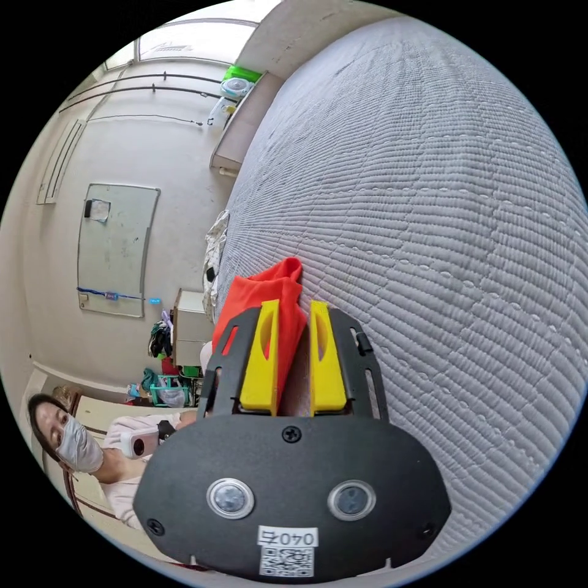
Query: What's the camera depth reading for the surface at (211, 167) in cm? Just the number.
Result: 124.1
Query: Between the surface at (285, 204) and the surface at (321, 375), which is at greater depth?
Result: surface at (285, 204)
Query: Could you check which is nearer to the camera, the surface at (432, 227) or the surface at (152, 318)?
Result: surface at (432, 227)
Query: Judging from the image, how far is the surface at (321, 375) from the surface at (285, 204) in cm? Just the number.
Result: 35.8
